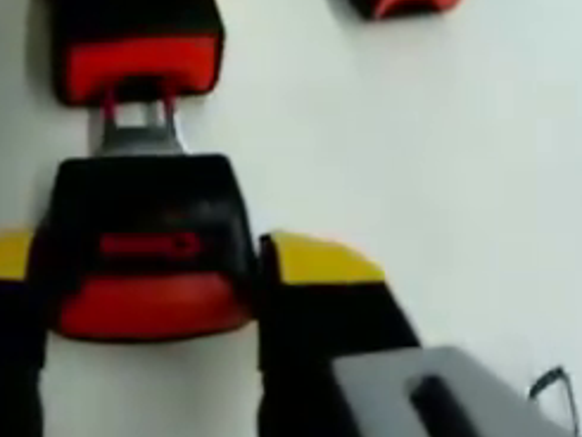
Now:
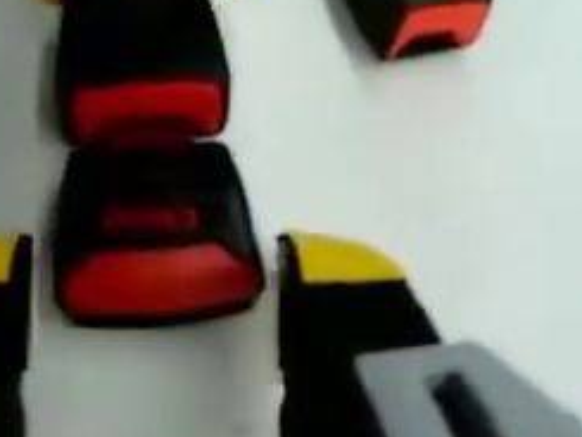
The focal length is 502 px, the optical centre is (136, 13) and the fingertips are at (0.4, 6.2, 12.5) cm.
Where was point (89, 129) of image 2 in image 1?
[82, 87]
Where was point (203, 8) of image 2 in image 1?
out of view
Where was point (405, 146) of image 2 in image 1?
[388, 105]
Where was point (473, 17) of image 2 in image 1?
out of view
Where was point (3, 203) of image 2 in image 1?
out of view
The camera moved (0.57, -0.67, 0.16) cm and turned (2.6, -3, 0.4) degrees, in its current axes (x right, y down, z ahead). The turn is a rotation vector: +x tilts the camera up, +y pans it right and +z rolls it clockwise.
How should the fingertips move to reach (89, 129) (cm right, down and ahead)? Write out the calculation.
In image 1: (82, 87)
Lens distortion: small
With the camera's turn undone = (82, 87) rotated by (-2.6, 3, -0.4) degrees = (109, 110)
Parallax in x = 109 - 89 = 20 px
Pixels from centre = 109 - 136 = -27 px
Depth = (focal length * move right - pixels from centre * move ahead) / parallax = (502 * 0.57 - (-27) * 0.16) / 20 = (286.14 - (-4.32)) / 20 = 290.46 / 20 = 14.5 cm
Right of the camera = (x - centre x) * depth / focal length = (89 - 136) * 14.5 / 502 = -1.4 cm
Down from the camera = (y - centre y) * depth / focal length = (129 - 13) * 14.5 / 502 = 3.4 cm
Offset = (right, down, depth) - fingertips = (-1.4, 3.4, 14.5) - (0.4, 6.2, 12.5) = (-1.8, -2.8, 2.0) cm
Between the fingers? no
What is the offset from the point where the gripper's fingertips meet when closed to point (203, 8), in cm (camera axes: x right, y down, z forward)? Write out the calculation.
In image 1: out of view, so can't triangulate
Estimated depth ≈ 15.9 cm
Right of the camera = (x - centre x) * depth / focal length = (203 - 136) * 15.9 / 502 = 2.1 cm
Down from the camera = (y - centre y) * depth / focal length = (8 - 13) * 15.9 / 502 = -0.2 cm
Offset = (right, down, depth) - fingertips = (2.1, -0.2, 15.9) - (0.4, 6.2, 12.5) = (1.7, -6.4, 3.4) cm
Between the fingers? no
